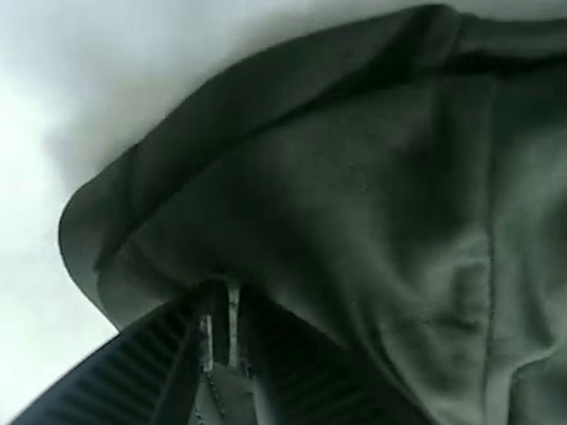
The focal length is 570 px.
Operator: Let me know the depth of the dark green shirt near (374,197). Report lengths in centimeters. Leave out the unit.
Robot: 12.8
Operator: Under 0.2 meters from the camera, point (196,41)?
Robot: Yes
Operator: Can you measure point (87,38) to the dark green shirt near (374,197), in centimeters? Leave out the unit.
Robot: 7.3
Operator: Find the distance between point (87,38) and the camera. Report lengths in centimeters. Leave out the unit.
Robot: 12.7
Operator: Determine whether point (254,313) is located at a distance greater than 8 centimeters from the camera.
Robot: Yes
